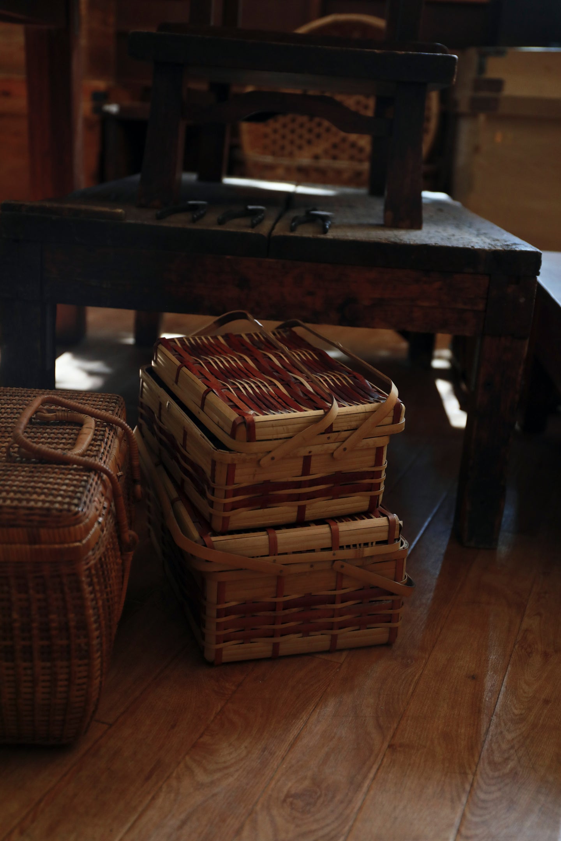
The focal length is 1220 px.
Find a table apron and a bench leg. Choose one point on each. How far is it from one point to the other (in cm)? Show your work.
Table apron: at (267, 287), depth ≈ 153.2 cm
Bench leg: at (488, 440), depth ≈ 156.8 cm
Gap in the image plane ≈ 34.3 cm
Depth gap = 156.8 - 153.2 = 3.6 cm
Total distance = √(gap in the image plane² + depth gap²) = √(34.3² + 3.6²) = 34.5 cm
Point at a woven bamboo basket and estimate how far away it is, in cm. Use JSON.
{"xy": [278, 577], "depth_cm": 132.4}
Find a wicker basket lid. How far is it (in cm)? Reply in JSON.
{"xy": [266, 385], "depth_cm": 137.0}
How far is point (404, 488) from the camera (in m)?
1.816
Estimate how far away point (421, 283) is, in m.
1.520
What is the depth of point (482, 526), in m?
1.616
